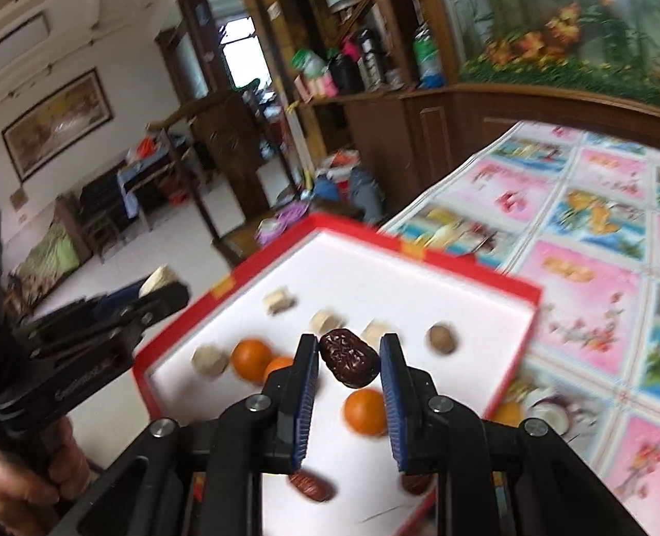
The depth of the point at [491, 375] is 0.19 meters.
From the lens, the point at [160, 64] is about 3.66 meters away.
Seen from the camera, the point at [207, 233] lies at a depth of 2.57 meters.
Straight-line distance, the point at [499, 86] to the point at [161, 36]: 4.88 meters.
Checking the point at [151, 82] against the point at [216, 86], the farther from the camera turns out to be the point at [151, 82].
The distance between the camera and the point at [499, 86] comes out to 1.04 meters.
